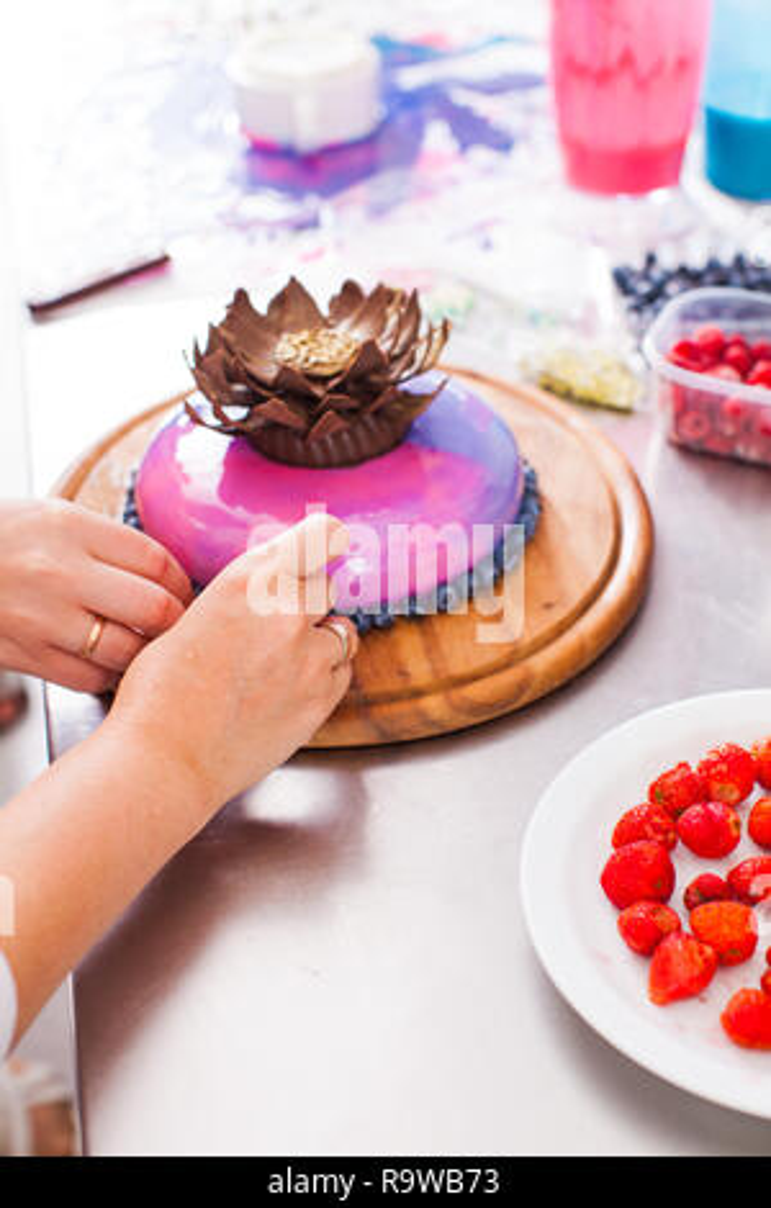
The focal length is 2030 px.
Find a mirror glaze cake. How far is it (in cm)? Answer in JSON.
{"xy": [340, 456], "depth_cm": 103.3}
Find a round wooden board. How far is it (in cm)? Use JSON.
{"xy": [540, 592], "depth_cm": 103.6}
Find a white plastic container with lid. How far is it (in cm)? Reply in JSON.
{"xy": [307, 88], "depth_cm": 142.9}
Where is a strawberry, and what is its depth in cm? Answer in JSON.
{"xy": [679, 970], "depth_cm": 84.2}
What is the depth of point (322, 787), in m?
0.973
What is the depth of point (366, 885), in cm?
92.6
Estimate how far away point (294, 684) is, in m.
0.939
